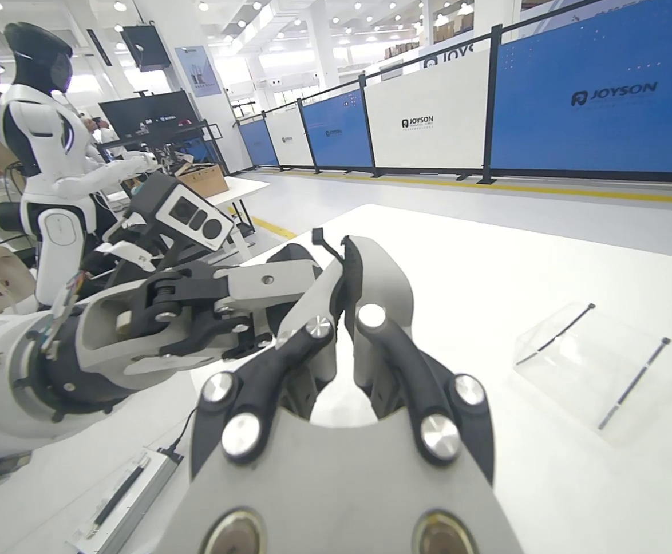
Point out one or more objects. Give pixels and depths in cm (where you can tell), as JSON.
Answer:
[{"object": "grey flat box", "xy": [123, 498], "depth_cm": 87.7}, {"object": "clear plastic sheet", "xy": [587, 365]}, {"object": "black zip tie", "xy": [330, 249]}]

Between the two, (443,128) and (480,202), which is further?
(443,128)

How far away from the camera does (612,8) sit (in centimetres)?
130.3

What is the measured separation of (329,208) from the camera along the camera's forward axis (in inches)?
103.99

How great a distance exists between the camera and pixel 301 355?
0.259ft

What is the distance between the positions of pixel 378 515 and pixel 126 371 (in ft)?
0.534

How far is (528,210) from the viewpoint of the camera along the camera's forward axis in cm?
166.4

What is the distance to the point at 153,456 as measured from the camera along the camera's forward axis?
0.958 m

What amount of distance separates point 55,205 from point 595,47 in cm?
313.4

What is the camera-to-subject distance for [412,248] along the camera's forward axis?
0.515 metres

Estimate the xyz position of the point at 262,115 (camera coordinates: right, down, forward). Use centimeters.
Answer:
(-130.2, -293.3, 451.2)

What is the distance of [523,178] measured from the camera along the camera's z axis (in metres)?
2.068

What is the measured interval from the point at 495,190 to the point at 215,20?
5833 mm

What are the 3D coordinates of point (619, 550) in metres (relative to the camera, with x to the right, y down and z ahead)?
(0.182, 0.175, 0.163)

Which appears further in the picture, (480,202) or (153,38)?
(153,38)

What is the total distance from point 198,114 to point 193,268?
5767 mm

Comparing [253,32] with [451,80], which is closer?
[451,80]

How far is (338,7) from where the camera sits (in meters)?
4.287
